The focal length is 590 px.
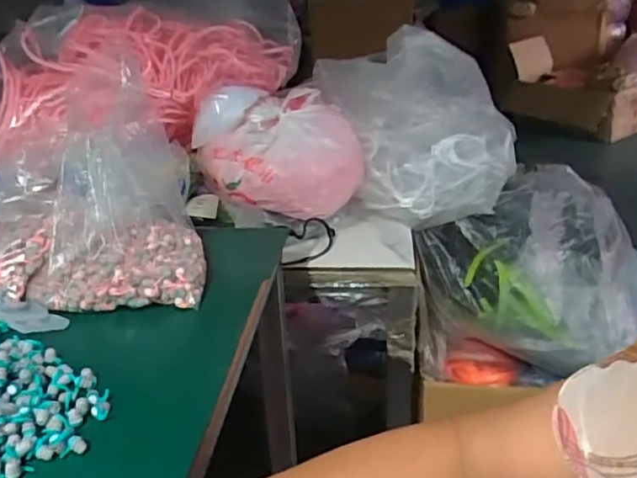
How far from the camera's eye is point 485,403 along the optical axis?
0.943 meters

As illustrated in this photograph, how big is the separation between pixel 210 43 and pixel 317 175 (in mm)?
261

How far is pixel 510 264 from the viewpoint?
3.022 ft

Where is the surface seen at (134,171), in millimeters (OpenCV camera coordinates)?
(-223, -82, 699)

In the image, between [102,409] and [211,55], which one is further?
[211,55]

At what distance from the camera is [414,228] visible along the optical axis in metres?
0.949

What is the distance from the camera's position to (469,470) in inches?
14.08

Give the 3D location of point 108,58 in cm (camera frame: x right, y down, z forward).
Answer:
(-30.5, -26.2, 83.6)

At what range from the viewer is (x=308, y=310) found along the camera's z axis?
903 mm

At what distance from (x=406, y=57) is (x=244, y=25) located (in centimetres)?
29.6

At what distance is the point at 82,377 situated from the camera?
51.8 centimetres

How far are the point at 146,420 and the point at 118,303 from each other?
5.71 inches

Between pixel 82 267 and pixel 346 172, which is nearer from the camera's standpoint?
pixel 82 267

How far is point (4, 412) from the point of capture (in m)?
0.455

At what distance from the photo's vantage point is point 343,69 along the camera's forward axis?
3.354ft

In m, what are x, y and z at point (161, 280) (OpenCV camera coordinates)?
(-0.170, 0.045, 0.629)

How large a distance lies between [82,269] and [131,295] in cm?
7.2

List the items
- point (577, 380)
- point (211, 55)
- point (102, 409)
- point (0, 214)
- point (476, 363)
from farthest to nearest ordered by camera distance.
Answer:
point (476, 363) > point (211, 55) > point (0, 214) > point (102, 409) > point (577, 380)

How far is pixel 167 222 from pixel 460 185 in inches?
18.20

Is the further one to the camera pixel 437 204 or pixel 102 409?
pixel 437 204

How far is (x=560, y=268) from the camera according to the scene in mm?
915

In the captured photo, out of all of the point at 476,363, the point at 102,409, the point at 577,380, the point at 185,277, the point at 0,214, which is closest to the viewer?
the point at 577,380

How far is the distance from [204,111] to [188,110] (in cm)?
4.9
